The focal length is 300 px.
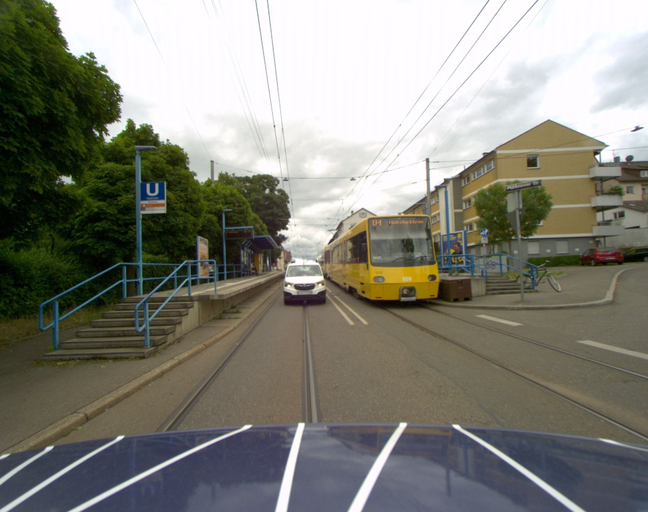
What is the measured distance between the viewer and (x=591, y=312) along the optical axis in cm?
880

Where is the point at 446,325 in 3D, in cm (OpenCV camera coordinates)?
(329, 191, 842)

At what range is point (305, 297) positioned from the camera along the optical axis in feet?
39.3

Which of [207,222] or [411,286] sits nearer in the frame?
[411,286]

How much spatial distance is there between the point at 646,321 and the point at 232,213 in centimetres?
1800

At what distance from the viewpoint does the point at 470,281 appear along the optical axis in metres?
11.9

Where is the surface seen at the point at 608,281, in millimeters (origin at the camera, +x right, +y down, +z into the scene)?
(13284, 1231, 15225)

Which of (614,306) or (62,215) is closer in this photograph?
(62,215)

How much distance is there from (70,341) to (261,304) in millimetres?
7113

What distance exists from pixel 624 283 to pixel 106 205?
20870 mm

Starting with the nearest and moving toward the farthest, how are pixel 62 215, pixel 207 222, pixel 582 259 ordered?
pixel 62 215
pixel 207 222
pixel 582 259

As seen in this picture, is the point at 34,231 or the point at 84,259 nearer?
the point at 34,231

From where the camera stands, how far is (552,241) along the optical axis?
30.7 meters

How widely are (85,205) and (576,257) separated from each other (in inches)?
1452

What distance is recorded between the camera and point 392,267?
10659 mm

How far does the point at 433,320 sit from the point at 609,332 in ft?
12.0

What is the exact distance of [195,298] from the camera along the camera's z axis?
323 inches

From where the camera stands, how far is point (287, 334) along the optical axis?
7.45 m

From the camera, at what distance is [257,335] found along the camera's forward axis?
7.52 m

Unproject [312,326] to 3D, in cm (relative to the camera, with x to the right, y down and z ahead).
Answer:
(-37, 201, 850)

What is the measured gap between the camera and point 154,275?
1413 centimetres

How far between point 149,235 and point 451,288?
1094 cm

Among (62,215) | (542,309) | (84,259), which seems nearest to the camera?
(62,215)
